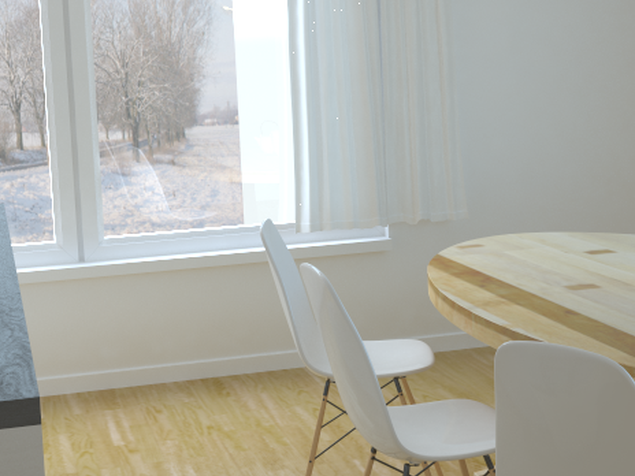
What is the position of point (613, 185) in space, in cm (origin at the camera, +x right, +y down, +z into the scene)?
(139, -25, 574)

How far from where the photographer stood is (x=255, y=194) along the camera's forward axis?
5.37 meters

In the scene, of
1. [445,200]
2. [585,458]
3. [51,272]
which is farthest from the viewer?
[445,200]

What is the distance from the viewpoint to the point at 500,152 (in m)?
5.56

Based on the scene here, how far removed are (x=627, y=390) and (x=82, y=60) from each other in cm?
354

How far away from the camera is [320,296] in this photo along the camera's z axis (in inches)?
112

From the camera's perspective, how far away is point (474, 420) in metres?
3.11

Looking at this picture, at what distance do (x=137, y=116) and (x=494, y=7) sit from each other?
5.53ft

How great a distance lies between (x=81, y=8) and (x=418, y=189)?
5.42ft

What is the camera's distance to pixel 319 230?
5281mm

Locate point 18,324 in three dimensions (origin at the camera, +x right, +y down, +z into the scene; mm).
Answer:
(-534, 155, 2162)

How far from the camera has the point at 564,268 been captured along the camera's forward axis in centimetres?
363

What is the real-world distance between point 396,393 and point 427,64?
4.74ft

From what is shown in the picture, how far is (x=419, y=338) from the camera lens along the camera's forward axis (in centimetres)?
557

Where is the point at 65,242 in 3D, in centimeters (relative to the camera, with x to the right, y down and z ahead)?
(-108, 2, 514)

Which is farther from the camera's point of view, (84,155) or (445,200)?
(445,200)

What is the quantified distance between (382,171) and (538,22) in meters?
1.04

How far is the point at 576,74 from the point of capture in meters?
5.61

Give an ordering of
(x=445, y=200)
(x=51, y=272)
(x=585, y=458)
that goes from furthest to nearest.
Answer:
(x=445, y=200), (x=51, y=272), (x=585, y=458)

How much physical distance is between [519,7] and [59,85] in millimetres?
2096

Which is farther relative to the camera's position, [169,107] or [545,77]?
[545,77]

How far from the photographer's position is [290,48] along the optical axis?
5207 mm

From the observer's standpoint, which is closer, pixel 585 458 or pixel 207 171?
pixel 585 458
